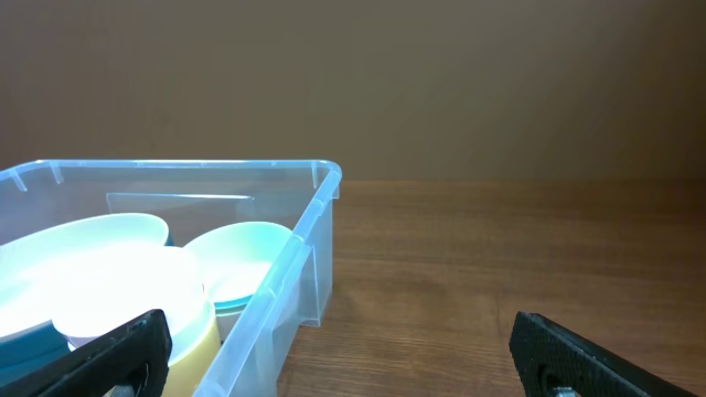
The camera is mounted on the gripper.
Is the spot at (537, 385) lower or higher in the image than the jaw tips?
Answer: Lower.
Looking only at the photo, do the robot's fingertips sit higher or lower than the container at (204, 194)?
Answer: Lower.
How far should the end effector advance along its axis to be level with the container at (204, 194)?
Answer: Approx. 28.2 cm.
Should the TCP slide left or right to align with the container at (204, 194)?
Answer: Left.
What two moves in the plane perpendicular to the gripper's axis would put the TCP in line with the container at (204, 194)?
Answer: 16.0 cm to the left, 8.8 cm down.
